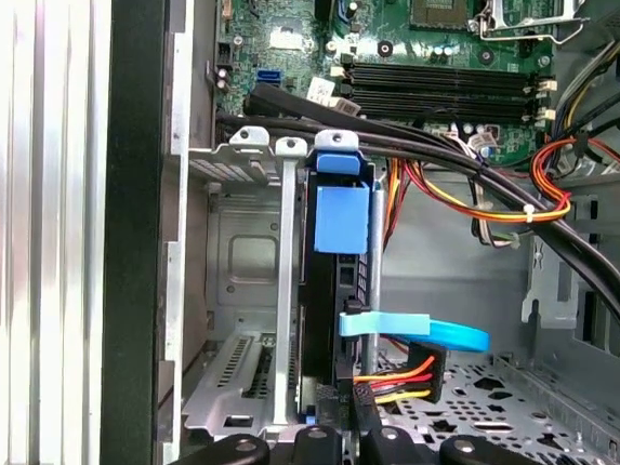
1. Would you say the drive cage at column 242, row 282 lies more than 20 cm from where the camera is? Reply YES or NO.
YES.
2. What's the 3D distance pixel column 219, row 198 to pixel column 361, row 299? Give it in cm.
17.7
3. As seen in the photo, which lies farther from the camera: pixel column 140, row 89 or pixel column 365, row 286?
pixel column 365, row 286
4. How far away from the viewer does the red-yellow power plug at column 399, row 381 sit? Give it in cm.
17.4
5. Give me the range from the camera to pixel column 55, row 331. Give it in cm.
32.9
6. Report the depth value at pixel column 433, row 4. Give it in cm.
30.6
